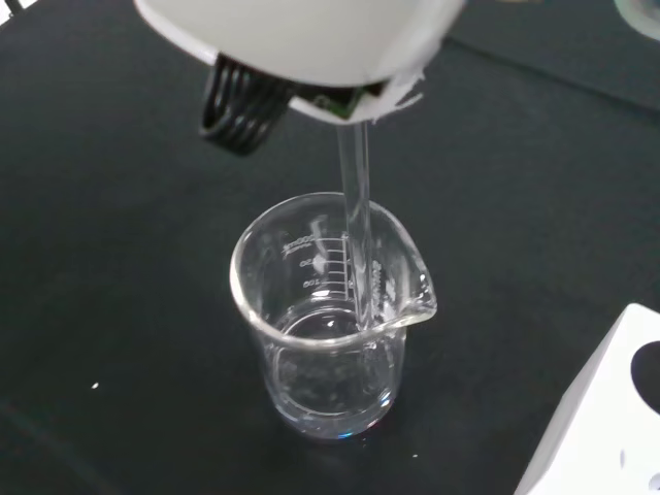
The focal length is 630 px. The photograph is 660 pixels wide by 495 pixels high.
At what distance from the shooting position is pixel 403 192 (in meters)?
0.37

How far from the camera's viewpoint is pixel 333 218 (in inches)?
9.95

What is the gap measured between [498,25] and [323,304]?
27.2cm

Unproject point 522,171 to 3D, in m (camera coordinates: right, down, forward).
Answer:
(0.112, -0.045, 0.375)

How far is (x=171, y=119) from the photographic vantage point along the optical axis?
0.41 meters

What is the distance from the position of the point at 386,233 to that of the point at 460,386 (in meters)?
0.10

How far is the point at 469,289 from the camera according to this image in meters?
0.33

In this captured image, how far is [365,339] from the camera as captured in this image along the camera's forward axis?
208mm

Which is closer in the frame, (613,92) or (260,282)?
(260,282)

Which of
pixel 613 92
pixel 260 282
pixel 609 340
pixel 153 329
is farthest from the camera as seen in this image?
pixel 613 92

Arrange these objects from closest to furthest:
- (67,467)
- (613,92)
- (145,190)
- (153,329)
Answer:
(67,467)
(153,329)
(145,190)
(613,92)

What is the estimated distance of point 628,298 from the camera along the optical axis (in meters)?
0.32

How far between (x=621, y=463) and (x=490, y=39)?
328 mm

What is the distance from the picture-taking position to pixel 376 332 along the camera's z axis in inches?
8.23

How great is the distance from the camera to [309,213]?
0.25 m

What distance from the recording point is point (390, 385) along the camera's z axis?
0.27 m

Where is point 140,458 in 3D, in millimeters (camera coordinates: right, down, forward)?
(-87, 95, 287)

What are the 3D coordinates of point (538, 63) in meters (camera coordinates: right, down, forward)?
(0.139, -0.125, 0.428)

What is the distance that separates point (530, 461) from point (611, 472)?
8.8cm

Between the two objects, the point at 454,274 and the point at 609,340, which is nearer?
the point at 609,340

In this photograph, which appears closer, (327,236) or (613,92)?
(327,236)

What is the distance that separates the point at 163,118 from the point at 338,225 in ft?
0.68

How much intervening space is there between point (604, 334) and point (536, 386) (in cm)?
4.6
